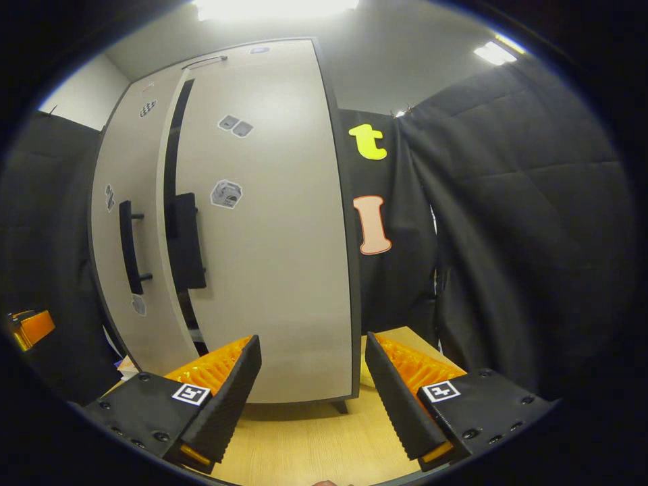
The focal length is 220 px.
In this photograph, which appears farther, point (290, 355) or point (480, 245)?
point (480, 245)

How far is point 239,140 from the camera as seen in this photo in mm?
244

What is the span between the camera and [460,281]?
2.751 ft

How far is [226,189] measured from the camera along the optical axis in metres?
0.245

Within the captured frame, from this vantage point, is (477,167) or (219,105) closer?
(219,105)

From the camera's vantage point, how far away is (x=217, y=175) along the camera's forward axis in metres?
0.239

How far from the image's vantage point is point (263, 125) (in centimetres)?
25.3

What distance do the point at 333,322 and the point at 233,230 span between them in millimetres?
216

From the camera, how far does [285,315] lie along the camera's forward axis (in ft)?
0.953

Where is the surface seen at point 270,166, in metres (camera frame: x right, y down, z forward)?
(-0.069, -0.115, 0.263)

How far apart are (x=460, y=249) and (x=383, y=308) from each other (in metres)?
0.494

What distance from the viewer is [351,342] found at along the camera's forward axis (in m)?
0.337

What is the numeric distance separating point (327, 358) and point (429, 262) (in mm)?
853

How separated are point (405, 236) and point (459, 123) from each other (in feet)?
2.293

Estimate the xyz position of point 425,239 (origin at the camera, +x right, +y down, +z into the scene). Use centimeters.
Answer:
(50.8, -2.3, 100.1)

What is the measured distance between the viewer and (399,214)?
105.2 cm

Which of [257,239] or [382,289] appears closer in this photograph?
[257,239]
